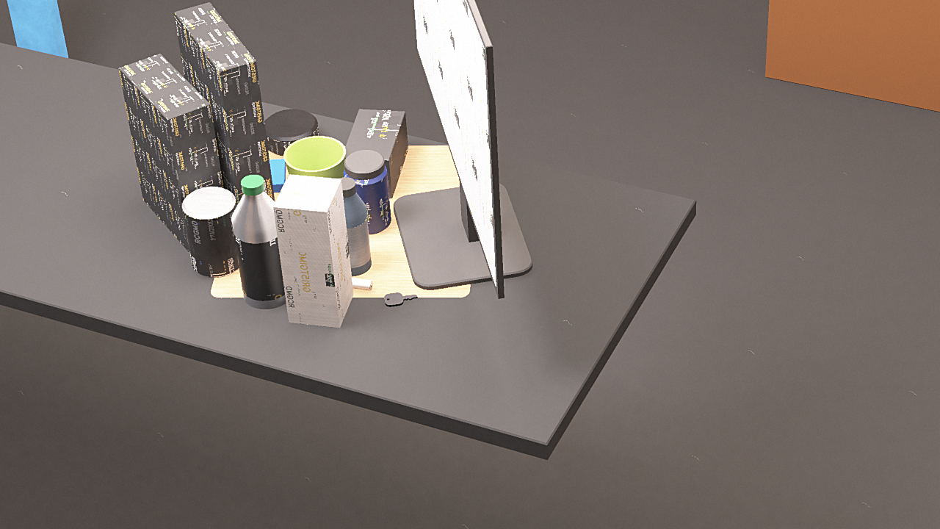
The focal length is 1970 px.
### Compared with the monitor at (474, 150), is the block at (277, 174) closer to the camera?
No.

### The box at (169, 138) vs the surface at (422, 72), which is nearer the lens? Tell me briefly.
It's the box at (169, 138).

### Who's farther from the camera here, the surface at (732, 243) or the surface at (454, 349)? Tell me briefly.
The surface at (732, 243) lies farther out.

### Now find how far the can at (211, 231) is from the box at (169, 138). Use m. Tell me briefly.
Around 0.14 m.

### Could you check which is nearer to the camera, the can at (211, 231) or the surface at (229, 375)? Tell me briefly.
The can at (211, 231).

